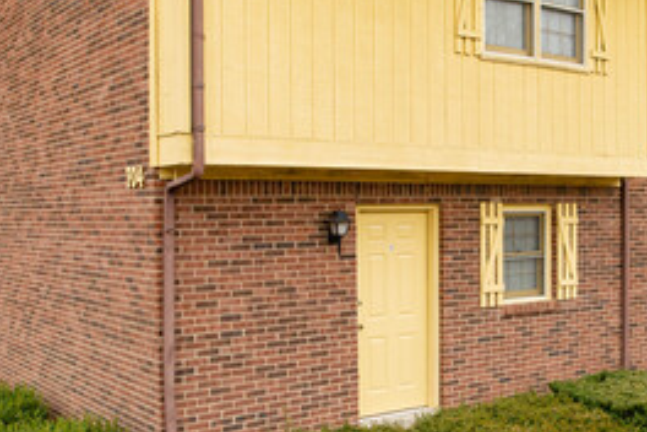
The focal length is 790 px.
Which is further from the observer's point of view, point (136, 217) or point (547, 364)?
point (547, 364)

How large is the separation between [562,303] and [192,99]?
472 centimetres

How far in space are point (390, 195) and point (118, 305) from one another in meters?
2.52

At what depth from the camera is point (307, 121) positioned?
6.65 meters

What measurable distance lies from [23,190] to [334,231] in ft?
13.7

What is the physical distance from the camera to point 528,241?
8643mm

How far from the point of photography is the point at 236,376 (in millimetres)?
6915

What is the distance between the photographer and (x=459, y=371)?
8026 millimetres

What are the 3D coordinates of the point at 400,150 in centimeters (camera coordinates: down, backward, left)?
(-57, -699, -69)

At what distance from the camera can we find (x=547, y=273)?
8643 mm

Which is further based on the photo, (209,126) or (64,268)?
(64,268)

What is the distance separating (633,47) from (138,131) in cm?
523

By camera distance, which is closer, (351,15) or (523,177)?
(351,15)

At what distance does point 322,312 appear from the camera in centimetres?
728

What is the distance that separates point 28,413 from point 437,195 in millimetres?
4334

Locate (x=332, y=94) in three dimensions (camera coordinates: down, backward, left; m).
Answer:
(-1.01, -6.74, -0.10)

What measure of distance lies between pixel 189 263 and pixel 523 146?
329 cm

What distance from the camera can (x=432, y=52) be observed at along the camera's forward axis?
23.6 ft

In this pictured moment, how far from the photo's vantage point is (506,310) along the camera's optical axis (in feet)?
27.3

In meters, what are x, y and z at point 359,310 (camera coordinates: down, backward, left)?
(0.88, -7.53, -0.36)

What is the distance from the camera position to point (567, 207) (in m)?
8.67
